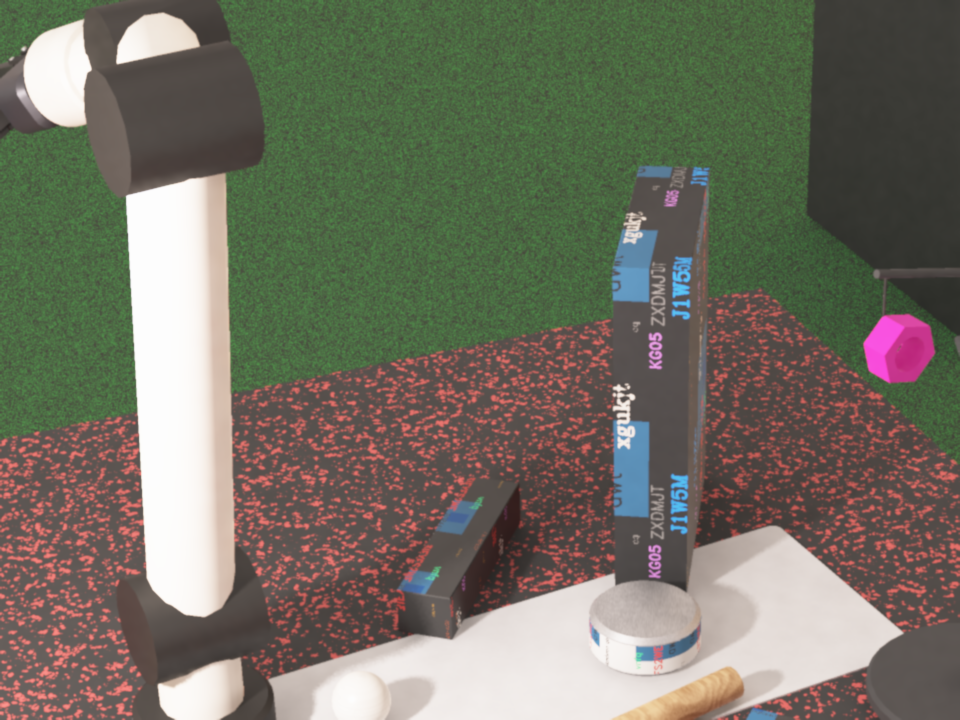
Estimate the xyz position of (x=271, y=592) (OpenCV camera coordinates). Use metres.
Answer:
(-0.168, 0.187, 1.799)

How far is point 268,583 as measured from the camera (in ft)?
5.942

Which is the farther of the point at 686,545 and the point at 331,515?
the point at 331,515

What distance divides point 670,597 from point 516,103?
2.750m

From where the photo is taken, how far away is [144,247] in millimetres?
1369

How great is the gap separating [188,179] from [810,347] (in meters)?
0.949

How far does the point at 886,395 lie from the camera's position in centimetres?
328.7

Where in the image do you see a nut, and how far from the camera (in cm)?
(908, 353), 144.9 cm

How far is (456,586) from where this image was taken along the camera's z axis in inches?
67.92

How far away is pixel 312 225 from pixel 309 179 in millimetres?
205

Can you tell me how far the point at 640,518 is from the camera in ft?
5.712

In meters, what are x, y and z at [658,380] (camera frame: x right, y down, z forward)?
(0.134, 0.015, 1.681)

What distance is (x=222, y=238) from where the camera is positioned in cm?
138.2

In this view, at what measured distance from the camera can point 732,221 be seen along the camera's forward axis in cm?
384.8

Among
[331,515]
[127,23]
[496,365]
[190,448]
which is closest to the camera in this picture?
[190,448]

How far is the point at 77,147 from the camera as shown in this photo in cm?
424.8

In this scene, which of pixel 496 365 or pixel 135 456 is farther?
pixel 496 365

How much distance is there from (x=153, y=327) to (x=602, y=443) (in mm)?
676
